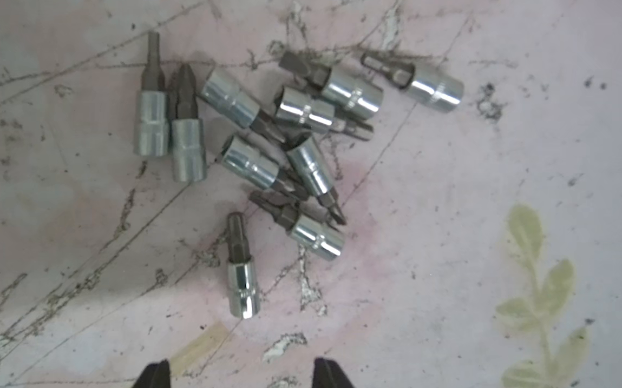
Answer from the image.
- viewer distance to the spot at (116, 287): 12 cm.
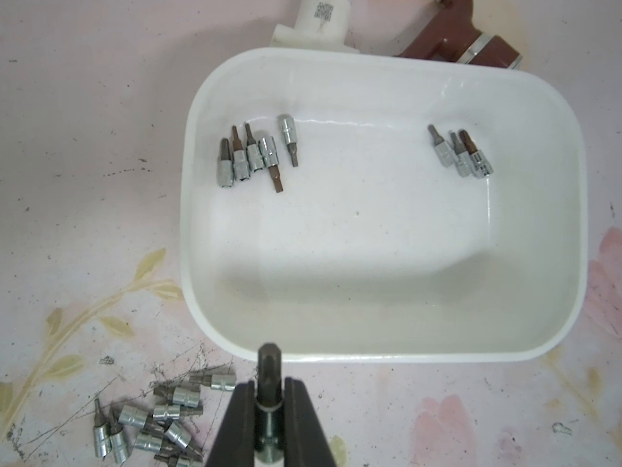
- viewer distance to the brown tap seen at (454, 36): 25 cm.
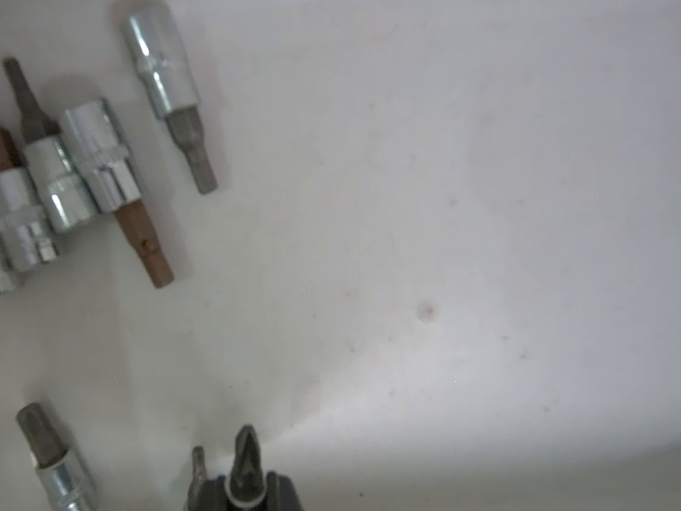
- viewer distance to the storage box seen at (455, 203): 10 cm.
